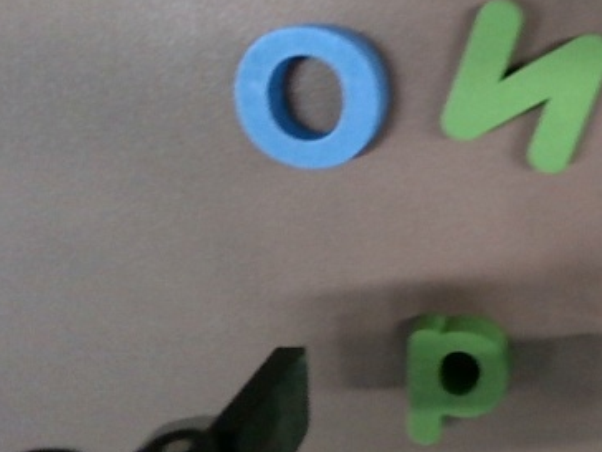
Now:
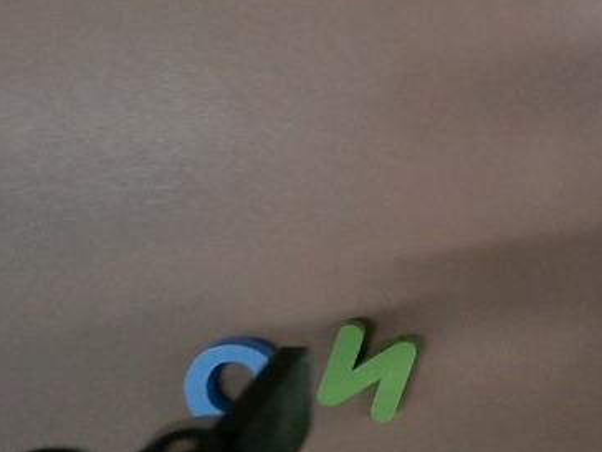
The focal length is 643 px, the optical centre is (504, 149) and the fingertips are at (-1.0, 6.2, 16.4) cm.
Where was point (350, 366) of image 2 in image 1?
[496, 73]
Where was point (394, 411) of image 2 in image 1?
[568, 156]
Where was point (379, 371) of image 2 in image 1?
[547, 85]
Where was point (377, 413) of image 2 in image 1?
[540, 157]
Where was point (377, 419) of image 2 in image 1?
[539, 168]
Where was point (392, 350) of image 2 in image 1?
[571, 47]
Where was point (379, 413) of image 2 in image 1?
[543, 157]
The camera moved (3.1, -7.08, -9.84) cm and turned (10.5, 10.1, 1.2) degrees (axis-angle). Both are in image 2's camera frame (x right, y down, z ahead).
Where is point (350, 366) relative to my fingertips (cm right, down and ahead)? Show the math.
Match in image 1: (496, 73)
Lens distortion: small
With the camera's turn undone = (496, 73) rotated by (-10.5, -10.1, -1.2) degrees = (381, 193)
Shift in y = 193 - 366 = -173 px
Pixels from centre = 193 - 149 = 44 px
Depth = (focal length * move down - pixels from centre * move ahead) / shift = (643 * (-7.08) - 44 * (-9.84)) / (-173) = (-4552.44 - (-432.96)) / (-173) = -4119.48 / (-173) = 23.8 cm
Right of the camera = (x - centre x) * depth / focal length = (350 - 504) * 23.8 / 643 = -5.7 cm
Down from the camera = (y - centre y) * depth / focal length = (366 - 149) * 23.8 / 643 = 8.0 cm
Offset = (right, down, depth) - fingertips = (-5.7, 8.0, 23.8) - (-1.0, 6.2, 16.4) = (-4.7, 1.8, 7.4) cm
Would closing now pinch that exact spot? no
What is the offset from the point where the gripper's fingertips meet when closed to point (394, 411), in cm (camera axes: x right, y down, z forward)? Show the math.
Match in image 1: (568, 156)
Lens distortion: small
With the camera's turn undone = (568, 156) rotated by (-10.5, -10.1, -1.2) degrees = (456, 275)
Shift in y = 275 - 411 = -136 px
Pixels from centre = 275 - 149 = 126 px
Depth = (focal length * move down - pixels from centre * move ahead) / shift = (643 * (-7.08) - 126 * (-9.84)) / (-136) = (-4552.44 - (-1239.84)) / (-136) = -3312.6 / (-136) = 24.4 cm
Right of the camera = (x - centre x) * depth / focal length = (394 - 504) * 24.4 / 643 = -4.2 cm
Down from the camera = (y - centre y) * depth / focal length = (411 - 149) * 24.4 / 643 = 9.9 cm
Offset = (right, down, depth) - fingertips = (-4.2, 9.9, 24.4) - (-1.0, 6.2, 16.4) = (-3.2, 3.7, 8.0) cm
Would closing now pinch that exact spot? no
